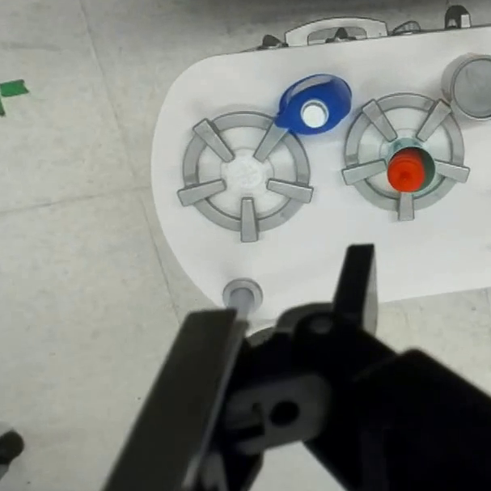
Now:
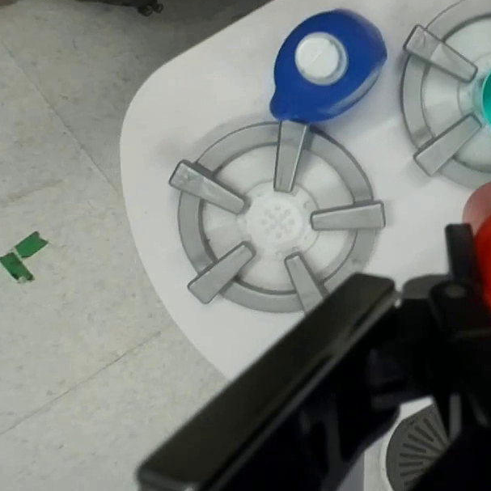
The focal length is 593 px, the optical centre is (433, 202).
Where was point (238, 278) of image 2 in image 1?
[208, 198]
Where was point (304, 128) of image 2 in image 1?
[285, 130]
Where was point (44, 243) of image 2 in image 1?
[25, 91]
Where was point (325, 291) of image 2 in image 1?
[258, 226]
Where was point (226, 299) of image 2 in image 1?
[195, 208]
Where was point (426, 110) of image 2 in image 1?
[360, 145]
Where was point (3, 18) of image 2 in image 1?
out of view
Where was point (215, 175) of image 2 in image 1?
[220, 132]
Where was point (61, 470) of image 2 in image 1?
out of view
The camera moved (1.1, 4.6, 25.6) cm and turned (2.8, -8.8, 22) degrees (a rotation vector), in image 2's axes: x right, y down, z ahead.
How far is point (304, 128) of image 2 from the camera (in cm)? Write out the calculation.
In image 1: (285, 130)
Lens distortion: small
Corrected for the turn = (285, 130) rotated by (-2.8, 8.8, -22) degrees = (367, 202)
Parallax in y = 202 − 128 = 74 px
Pixels from centre = 202 − 202 = 0 px
Depth = (focal length × move down − pixels from centre × move ahead) / parallax = (593 × 4.6 − 0 × 25.6) / 74 = (2727.8 − 0) / 74 = 2727.8 / 74 = 36.9 cm
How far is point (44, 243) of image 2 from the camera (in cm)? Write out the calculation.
In image 1: (25, 91)
Lens distortion: small
Corrected for the turn = (25, 91) rotated by (-2.8, 8.8, -22) degrees = (141, 258)
Parallax in x = 141 − 44 = 97 px
Pixels from centre = 141 − 433 = -292 px
Depth = (focal length × move right − pixels from centre × move ahead) / parallax = (593 × 1.1 − (-292) × 25.6) / 97 = (652.3 − (-7475.2)) / 97 = 8127.5 / 97 = 83.8 cm
